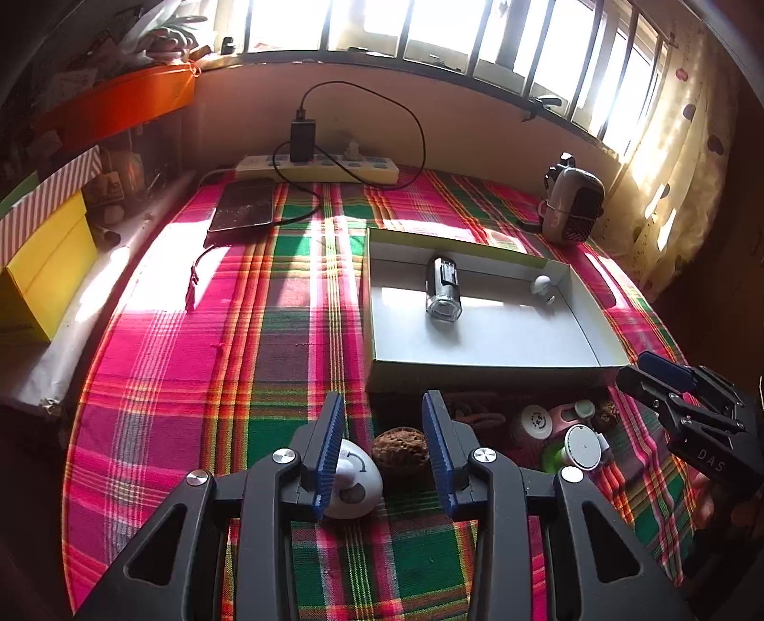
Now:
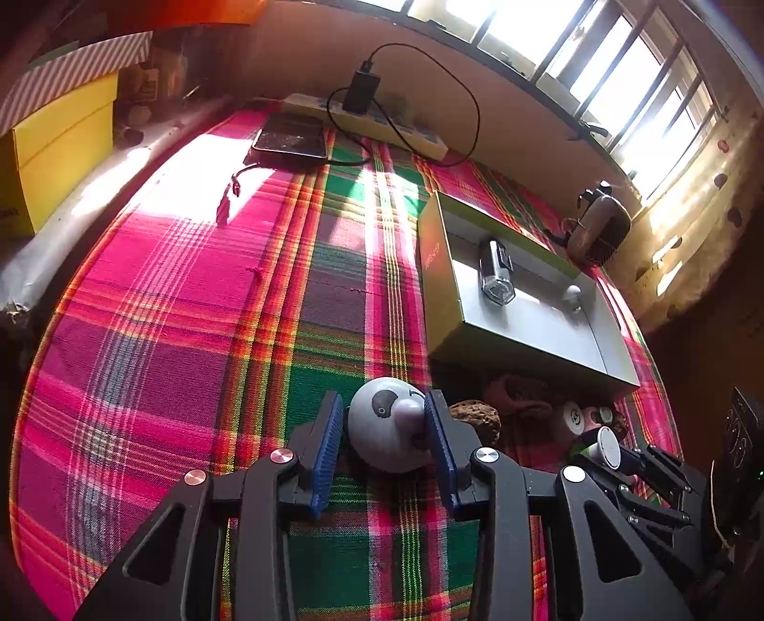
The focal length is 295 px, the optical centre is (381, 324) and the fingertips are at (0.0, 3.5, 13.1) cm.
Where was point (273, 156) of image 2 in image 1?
[226, 234]
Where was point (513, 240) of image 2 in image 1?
[462, 250]
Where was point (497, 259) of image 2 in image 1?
[439, 278]
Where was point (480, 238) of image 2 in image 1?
[427, 257]
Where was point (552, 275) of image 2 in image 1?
[517, 271]
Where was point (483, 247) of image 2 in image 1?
[430, 267]
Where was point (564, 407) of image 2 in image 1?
[521, 413]
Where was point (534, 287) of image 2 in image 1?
[498, 289]
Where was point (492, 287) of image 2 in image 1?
[437, 307]
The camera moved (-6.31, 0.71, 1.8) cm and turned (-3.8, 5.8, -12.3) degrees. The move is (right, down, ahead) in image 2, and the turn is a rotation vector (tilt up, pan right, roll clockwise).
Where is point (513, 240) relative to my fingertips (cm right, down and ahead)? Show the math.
Same point in image 1: (462, 250)
Lens distortion: too large to triangulate
Depth ≈ 26.3 cm
Right of the camera ≈ 13.1 cm
Down from the camera ≈ -8.4 cm
Offset = (right, down, depth) − fingertips = (13.1, -8.4, 26.3) − (0.0, 3.5, 13.1) = (13.1, -11.9, 13.2) cm
If I closed now, would that point be between the fingertips? no
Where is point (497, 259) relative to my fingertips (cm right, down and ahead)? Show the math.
Same point in image 1: (439, 278)
Lens distortion: too large to triangulate
Depth ≈ 23.0 cm
Right of the camera ≈ 9.7 cm
Down from the camera ≈ -5.4 cm
Offset = (right, down, depth) − fingertips = (9.7, -5.4, 23.0) − (0.0, 3.5, 13.1) = (9.7, -8.9, 9.9) cm
If I closed now, would that point be between the fingertips? no
